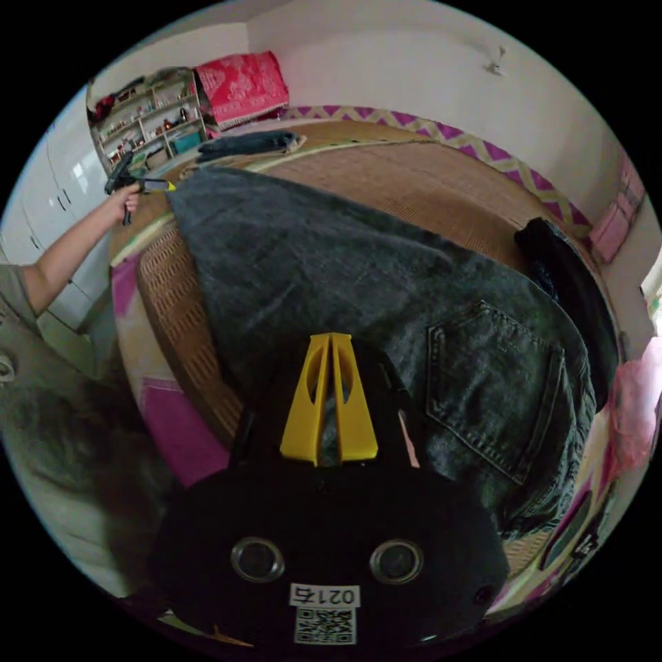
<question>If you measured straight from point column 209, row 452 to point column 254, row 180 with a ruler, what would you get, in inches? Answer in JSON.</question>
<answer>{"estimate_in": 23.0}</answer>
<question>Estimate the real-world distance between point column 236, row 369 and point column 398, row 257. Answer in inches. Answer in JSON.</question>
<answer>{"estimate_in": 9.8}</answer>
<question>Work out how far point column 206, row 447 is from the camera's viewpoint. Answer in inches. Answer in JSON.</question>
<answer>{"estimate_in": 6.6}</answer>
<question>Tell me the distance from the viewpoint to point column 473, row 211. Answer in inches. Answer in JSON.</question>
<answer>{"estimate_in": 15.0}</answer>
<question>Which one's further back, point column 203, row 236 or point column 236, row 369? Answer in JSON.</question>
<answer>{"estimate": "point column 203, row 236"}</answer>
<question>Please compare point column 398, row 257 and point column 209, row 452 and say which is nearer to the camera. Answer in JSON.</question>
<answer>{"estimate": "point column 209, row 452"}</answer>
